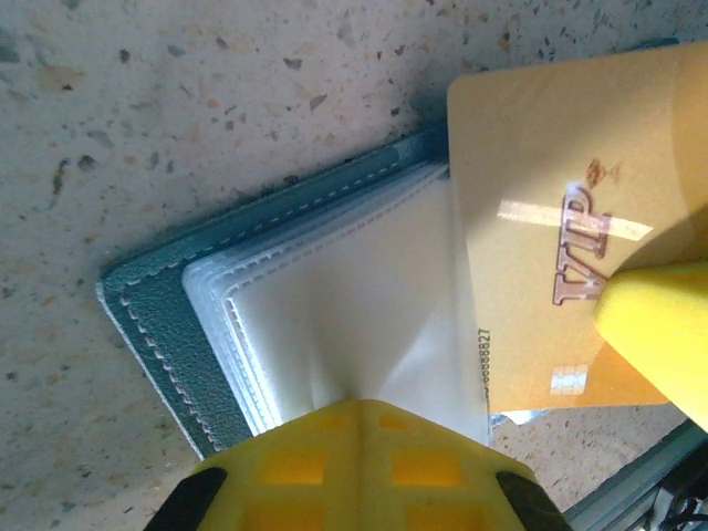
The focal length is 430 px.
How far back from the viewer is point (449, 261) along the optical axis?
9.1cm

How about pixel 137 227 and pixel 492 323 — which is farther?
pixel 492 323

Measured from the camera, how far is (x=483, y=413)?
115mm

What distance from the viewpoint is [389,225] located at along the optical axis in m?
0.08

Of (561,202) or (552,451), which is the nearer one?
(561,202)

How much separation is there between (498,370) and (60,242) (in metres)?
0.10

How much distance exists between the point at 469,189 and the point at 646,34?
84mm

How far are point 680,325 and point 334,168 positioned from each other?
7.4 cm

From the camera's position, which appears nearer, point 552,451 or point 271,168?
point 271,168

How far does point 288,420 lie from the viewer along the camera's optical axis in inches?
3.23

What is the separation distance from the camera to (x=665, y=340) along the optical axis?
86 mm

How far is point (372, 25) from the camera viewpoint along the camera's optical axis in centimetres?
7.8

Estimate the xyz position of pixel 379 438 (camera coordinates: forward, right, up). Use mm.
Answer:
(73, 4, -30)

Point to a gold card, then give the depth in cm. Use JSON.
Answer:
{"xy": [531, 211], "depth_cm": 8.7}

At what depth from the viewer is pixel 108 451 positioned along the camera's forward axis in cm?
8.0

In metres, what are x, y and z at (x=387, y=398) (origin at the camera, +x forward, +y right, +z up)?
(0.095, 0.007, -0.030)

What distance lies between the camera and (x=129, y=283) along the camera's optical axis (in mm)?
69

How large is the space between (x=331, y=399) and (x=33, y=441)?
0.05 metres
